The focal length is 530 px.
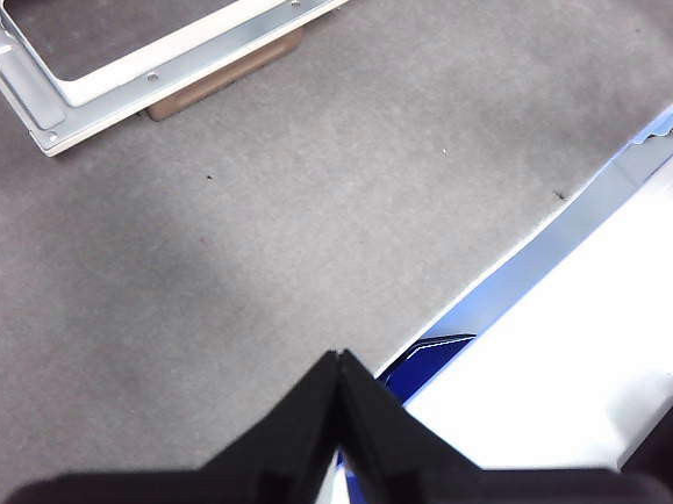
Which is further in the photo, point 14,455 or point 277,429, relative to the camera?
point 14,455

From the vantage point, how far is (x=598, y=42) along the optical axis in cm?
48.8

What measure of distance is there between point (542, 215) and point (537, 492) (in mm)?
393

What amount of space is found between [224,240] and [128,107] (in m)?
0.106

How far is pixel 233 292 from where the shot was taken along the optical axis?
36.1cm

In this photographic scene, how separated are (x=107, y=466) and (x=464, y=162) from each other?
330 millimetres

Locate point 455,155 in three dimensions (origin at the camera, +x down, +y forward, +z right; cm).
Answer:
(-7.8, 42.5, 9.5)

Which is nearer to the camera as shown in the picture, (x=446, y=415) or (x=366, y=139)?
(x=446, y=415)

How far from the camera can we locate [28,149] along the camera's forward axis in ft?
1.232

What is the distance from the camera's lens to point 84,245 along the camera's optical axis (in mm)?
358

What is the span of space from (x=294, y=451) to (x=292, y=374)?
0.270 m

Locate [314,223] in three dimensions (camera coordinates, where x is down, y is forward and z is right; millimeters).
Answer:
(-21, 387, -16)

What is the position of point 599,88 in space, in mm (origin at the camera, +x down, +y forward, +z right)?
(-144, 469, 231)

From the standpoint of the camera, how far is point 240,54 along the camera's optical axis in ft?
1.233

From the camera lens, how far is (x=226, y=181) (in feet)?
1.274

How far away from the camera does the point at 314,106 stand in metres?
0.421

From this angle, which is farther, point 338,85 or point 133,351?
point 338,85

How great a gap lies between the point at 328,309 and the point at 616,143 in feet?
0.950

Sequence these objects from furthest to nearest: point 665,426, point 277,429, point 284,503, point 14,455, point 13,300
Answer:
point 665,426
point 13,300
point 14,455
point 277,429
point 284,503

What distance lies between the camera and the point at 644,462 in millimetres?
368

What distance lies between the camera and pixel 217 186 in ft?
1.267

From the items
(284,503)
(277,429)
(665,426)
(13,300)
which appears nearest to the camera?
(284,503)

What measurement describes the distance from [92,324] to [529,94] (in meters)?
0.387
